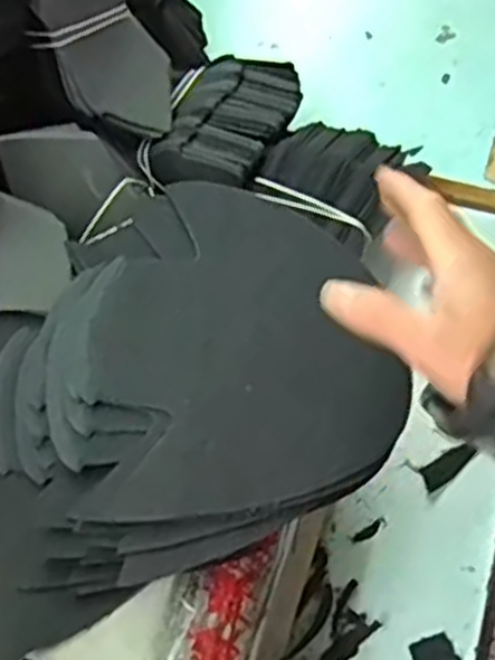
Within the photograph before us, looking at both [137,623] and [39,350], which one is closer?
[137,623]

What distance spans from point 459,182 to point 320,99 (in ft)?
0.494

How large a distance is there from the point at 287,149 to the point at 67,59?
173 mm

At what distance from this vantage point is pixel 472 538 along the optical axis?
574 millimetres

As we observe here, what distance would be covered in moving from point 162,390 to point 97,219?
17.7cm

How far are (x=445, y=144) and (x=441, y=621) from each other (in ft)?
1.293

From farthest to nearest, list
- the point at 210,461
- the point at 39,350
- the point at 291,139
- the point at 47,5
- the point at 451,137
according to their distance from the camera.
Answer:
the point at 451,137, the point at 291,139, the point at 47,5, the point at 39,350, the point at 210,461

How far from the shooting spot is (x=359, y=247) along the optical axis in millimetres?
618

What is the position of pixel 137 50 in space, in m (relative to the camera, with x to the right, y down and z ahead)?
(-0.084, -0.210, 0.637)

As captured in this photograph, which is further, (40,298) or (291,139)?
(291,139)

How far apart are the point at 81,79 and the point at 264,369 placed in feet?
0.967

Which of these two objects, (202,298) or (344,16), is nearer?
(202,298)

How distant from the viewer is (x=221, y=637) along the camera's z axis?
1.342 feet

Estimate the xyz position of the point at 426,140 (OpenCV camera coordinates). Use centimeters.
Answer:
(15.2, -16.1, 73.1)

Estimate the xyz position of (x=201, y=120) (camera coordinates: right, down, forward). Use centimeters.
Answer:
(-3.5, -15.5, 62.4)

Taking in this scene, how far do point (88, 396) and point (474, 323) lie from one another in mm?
189

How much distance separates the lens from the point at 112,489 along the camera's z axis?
1.287 ft

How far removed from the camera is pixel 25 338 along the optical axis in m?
0.479

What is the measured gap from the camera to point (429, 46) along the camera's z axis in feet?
2.535

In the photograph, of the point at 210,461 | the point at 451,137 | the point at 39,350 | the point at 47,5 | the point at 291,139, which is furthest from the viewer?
the point at 451,137

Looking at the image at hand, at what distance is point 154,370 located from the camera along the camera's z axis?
41.8 centimetres

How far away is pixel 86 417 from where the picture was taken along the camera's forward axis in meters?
0.414

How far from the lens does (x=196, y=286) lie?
0.439 metres
